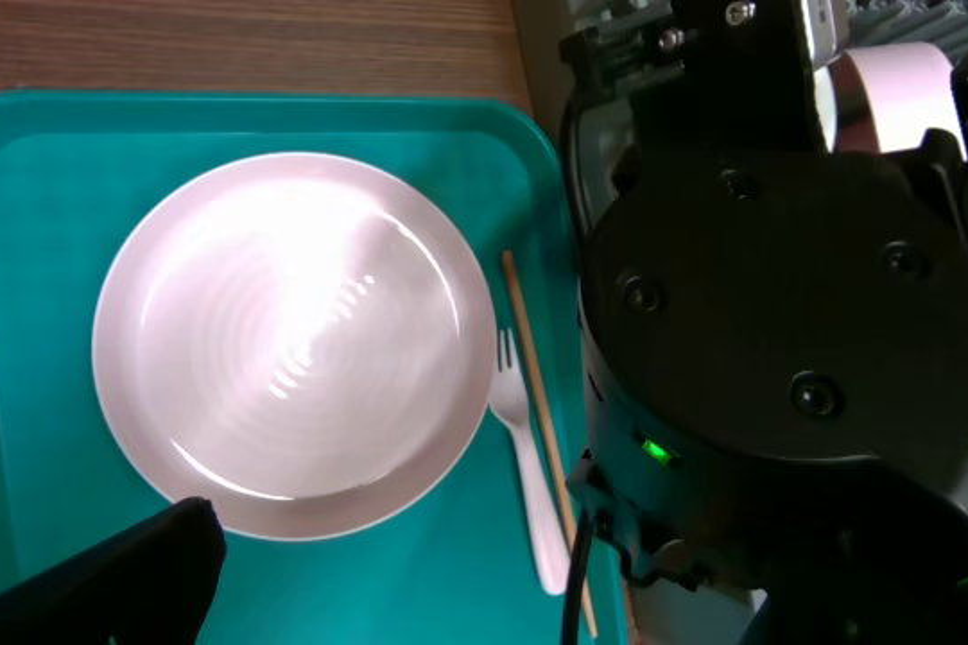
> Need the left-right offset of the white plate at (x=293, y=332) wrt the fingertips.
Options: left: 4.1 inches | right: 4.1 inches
left: 4.1 inches
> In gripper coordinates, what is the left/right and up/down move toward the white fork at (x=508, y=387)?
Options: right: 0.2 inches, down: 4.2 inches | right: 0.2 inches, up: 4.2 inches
right: 0.2 inches, down: 4.2 inches
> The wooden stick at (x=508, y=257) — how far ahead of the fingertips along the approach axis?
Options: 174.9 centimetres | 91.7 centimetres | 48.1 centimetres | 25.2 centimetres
25.2 centimetres
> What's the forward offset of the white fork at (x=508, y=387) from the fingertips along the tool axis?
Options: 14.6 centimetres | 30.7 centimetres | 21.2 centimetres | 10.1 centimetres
21.2 centimetres
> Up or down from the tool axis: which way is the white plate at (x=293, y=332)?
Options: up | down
down
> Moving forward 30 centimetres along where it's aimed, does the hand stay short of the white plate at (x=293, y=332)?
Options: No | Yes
No
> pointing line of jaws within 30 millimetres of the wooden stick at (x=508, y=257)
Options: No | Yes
No
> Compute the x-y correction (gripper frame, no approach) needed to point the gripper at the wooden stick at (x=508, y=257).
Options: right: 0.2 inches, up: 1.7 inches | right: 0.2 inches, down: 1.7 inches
right: 0.2 inches, down: 1.7 inches
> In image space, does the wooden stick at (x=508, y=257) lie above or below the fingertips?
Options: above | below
above
